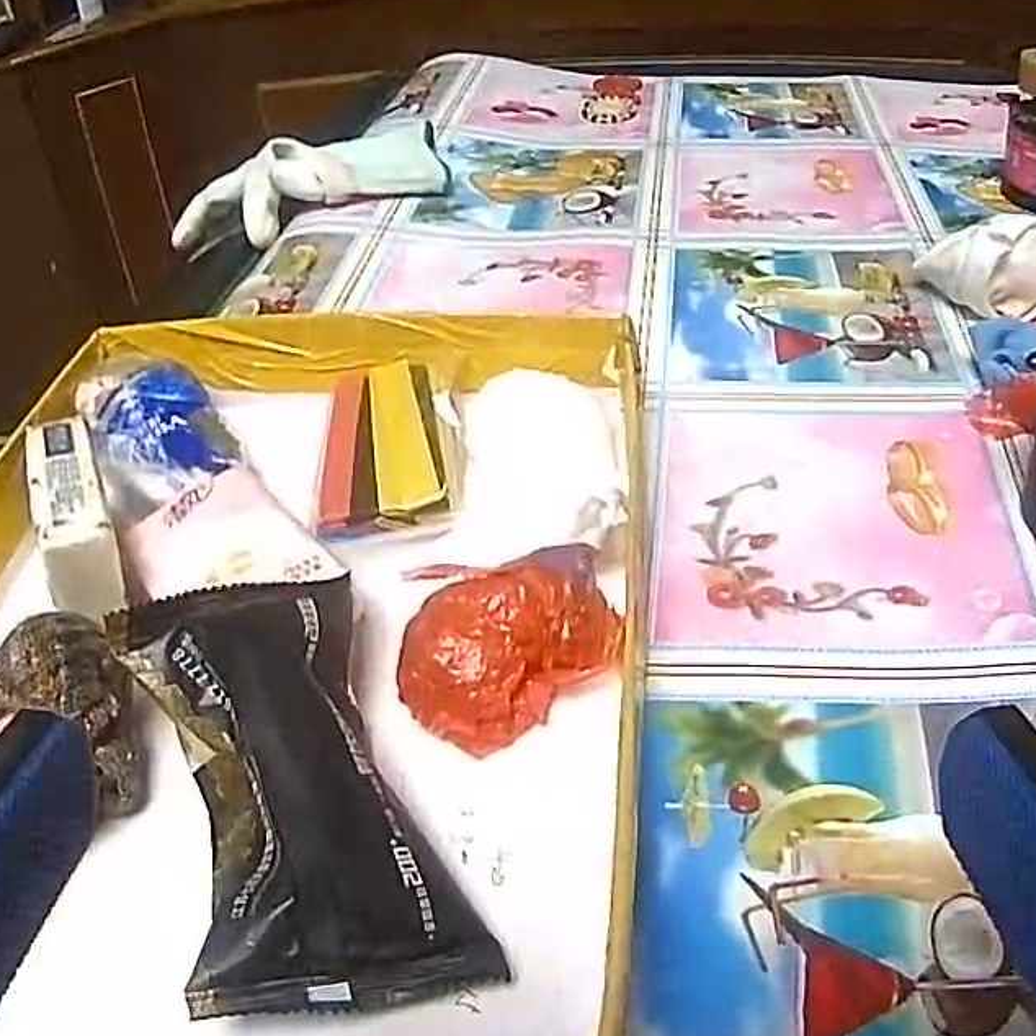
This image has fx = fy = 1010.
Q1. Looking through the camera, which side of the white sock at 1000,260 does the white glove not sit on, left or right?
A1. Right.

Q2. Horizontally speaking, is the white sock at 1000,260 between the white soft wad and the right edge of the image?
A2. Yes.

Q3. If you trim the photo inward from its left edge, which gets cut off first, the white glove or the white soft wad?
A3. The white glove.

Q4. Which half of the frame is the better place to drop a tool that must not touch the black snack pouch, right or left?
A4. Right.

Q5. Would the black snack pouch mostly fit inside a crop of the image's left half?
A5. Yes.

